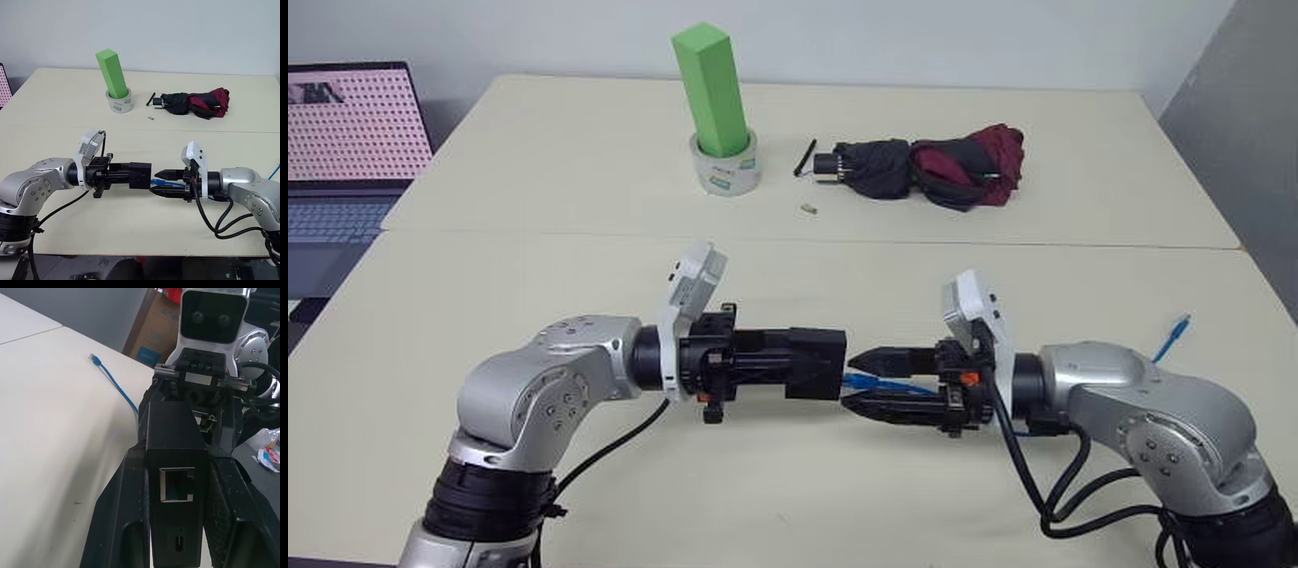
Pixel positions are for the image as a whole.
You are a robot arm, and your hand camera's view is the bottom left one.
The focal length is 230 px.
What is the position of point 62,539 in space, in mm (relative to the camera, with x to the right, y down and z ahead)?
(-60, 87, 181)

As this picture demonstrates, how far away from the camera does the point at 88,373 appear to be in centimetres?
44.2

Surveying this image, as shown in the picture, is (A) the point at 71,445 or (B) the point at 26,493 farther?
(A) the point at 71,445

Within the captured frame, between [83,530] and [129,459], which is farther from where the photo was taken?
[83,530]

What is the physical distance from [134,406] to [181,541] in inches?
12.88

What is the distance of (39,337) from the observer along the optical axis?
47.9cm

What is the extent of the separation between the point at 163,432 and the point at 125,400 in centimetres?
33.6

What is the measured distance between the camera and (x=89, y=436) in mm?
294

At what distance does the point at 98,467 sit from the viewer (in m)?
0.257

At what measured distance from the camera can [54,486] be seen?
21.5cm

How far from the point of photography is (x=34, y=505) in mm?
193

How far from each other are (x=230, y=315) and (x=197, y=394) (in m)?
0.053

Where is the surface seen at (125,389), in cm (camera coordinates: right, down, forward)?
(-2.8, -7.4, 45.0)

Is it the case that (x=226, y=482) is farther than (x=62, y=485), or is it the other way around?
(x=62, y=485)

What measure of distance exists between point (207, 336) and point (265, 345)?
0.133 metres

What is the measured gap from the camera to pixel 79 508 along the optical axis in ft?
0.682

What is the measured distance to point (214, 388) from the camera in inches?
5.99
